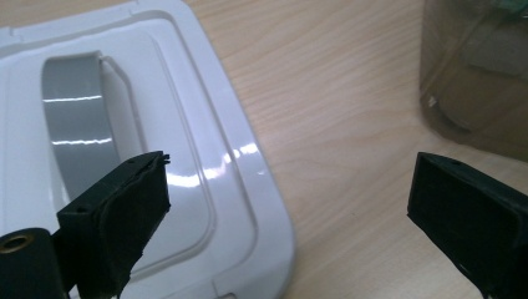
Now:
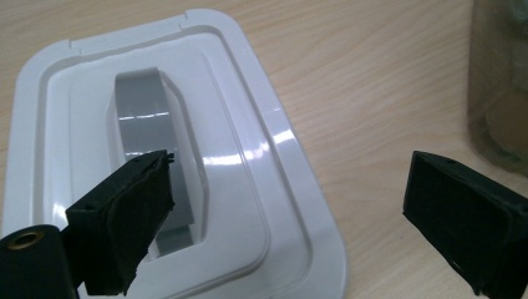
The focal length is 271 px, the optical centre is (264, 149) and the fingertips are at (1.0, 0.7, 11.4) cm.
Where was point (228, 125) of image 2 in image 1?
[177, 109]
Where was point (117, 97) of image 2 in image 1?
[44, 79]
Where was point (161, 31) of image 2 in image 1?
[110, 17]
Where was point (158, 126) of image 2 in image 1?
[91, 110]
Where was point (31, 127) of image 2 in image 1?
out of view
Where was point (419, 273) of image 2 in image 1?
[370, 248]
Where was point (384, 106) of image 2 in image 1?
[339, 85]
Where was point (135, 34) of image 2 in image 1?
[82, 20]
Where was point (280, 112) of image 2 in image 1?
[231, 94]
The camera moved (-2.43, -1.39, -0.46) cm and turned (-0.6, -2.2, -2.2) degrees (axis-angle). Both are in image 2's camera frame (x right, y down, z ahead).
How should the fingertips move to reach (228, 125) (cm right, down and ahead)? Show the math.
Match in image 1: (177, 109)
Lens distortion: small
Corrected for the turn = (177, 109) rotated by (0.6, 2.2, 2.2) degrees = (190, 103)
Shift in x = 190 - 228 = -38 px
Pixels from centre = 190 - 264 = -74 px
Depth = (focal length · move right - pixels from centre · move ahead) / shift = (271 · (-2.43) - (-74) · (-0.46)) / (-38) = (-658.53 - 34.04) / (-38) = -692.57 / (-38) = 18.2 cm
Right of the camera = (x - centre x) · depth / focal length = (228 - 264) · 18.2 / 271 = -2.4 cm
Down from the camera = (y - centre y) · depth / focal length = (125 - 149) · 18.2 / 271 = -1.6 cm
From the fingertips = (right, down, depth) - fingertips = (-2.4, -1.6, 18.2) - (1.0, 0.7, 11.4) = (-3.4, -2.3, 6.8) cm
Would closing now pinch that exact spot? no
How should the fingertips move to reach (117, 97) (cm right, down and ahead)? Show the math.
Match in image 1: (44, 79)
Lens distortion: small
Corrected for the turn = (44, 79) rotated by (0.6, 2.2, 2.2) degrees = (63, 70)
Shift in x = 63 - 117 = -54 px
Pixels from centre = 63 - 264 = -201 px
Depth = (focal length · move right - pixels from centre · move ahead) / shift = (271 · (-2.43) - (-201) · (-0.46)) / (-54) = (-658.53 - 92.46) / (-54) = -750.99 / (-54) = 13.9 cm
Right of the camera = (x - centre x) · depth / focal length = (117 - 264) · 13.9 / 271 = -7.5 cm
Down from the camera = (y - centre y) · depth / focal length = (97 - 149) · 13.9 / 271 = -2.7 cm
From the fingertips = (right, down, depth) - fingertips = (-7.5, -2.7, 13.9) - (1.0, 0.7, 11.4) = (-8.5, -3.4, 2.5) cm
Would closing now pinch that exact spot? no
